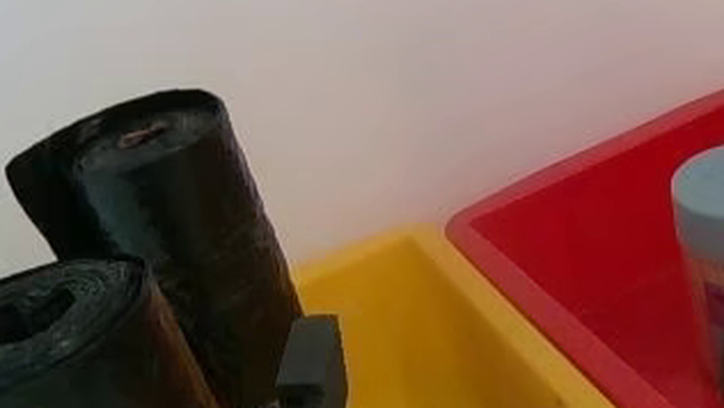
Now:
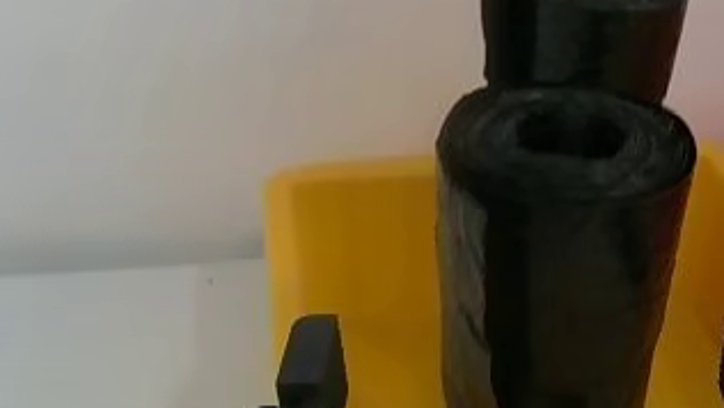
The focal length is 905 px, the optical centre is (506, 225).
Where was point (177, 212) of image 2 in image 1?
out of view
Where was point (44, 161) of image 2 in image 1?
out of view
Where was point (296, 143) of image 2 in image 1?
hidden
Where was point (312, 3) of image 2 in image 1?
out of view
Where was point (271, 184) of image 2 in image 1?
out of view
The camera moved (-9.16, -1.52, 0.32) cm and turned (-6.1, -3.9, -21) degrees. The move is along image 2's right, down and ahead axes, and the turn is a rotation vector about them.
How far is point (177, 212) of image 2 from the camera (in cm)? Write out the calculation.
Same point in image 1: out of view, so can't triangulate
Depth: about 42.3 cm
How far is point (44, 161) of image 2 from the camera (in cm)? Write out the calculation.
Same point in image 1: out of view, so can't triangulate
Depth: about 40.0 cm
